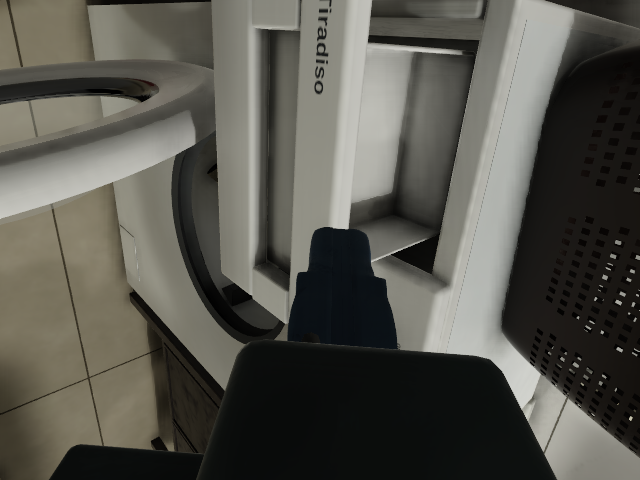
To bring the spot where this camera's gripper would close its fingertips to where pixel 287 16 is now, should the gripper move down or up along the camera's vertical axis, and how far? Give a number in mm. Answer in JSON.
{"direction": "up", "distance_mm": 114}

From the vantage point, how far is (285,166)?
0.266 m

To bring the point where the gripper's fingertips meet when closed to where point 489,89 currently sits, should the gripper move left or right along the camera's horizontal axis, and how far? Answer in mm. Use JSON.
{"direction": "right", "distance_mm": 109}

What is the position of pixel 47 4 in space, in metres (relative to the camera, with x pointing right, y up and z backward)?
(-0.491, 0.425, -0.761)

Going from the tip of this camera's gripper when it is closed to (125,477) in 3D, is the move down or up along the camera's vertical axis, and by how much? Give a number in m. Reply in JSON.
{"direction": "down", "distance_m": 0.029}

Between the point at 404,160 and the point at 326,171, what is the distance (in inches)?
7.41

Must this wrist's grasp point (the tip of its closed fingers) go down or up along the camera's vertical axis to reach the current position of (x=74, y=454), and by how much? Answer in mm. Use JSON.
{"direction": "down", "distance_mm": 27}

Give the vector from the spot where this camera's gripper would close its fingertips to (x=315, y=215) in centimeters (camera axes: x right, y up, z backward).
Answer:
(-1.0, 1.6, -6.2)

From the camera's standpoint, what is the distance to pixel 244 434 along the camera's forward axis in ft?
0.123

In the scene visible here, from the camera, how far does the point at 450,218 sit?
33.7 centimetres

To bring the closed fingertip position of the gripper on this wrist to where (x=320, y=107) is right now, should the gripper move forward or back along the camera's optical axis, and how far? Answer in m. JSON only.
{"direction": "forward", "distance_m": 0.039}

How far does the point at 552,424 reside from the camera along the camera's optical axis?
800 millimetres

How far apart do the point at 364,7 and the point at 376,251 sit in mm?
185

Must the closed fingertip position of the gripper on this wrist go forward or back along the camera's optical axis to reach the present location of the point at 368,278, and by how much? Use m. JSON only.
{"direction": "back", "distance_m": 0.040}

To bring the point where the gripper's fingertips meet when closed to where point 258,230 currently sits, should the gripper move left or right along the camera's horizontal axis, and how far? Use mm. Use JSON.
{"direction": "left", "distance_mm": 50}

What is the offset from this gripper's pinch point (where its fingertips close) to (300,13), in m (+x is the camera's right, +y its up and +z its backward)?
(-0.017, 0.113, -0.036)

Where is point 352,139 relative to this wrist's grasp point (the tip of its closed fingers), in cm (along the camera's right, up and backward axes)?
(0.8, 5.3, -4.0)

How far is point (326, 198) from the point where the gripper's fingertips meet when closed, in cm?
5.7

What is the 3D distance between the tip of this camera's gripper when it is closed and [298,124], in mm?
86

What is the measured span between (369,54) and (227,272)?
19.6 cm
